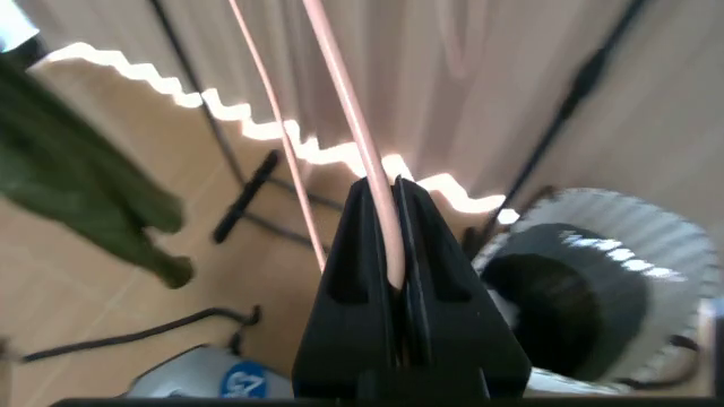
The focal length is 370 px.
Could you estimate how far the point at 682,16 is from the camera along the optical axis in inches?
22.52

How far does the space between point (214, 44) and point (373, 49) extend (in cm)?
45.7

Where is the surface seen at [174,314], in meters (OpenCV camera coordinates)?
(-0.523, 0.318, 1.035)

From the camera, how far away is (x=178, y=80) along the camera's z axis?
124.1cm

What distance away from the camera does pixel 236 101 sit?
120.6 centimetres

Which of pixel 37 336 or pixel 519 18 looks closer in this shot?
pixel 519 18

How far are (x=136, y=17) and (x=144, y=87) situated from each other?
1.245 feet

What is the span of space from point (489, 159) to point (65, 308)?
1296 millimetres

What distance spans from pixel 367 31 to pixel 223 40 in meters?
0.410

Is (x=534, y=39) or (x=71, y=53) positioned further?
(x=71, y=53)

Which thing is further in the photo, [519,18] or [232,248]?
[232,248]

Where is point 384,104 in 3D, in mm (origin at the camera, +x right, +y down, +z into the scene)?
(69, -270, 1005)

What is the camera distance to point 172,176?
3.912 ft

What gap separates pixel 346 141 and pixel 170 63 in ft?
2.038

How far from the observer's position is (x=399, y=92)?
948 mm

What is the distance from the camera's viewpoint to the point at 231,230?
1.122 metres

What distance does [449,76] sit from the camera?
854mm

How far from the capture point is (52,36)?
1.220 metres

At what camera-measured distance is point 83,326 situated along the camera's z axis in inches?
40.42

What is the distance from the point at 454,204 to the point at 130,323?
102.5 centimetres

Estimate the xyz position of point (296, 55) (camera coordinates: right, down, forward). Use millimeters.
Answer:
(-158, -376, 935)
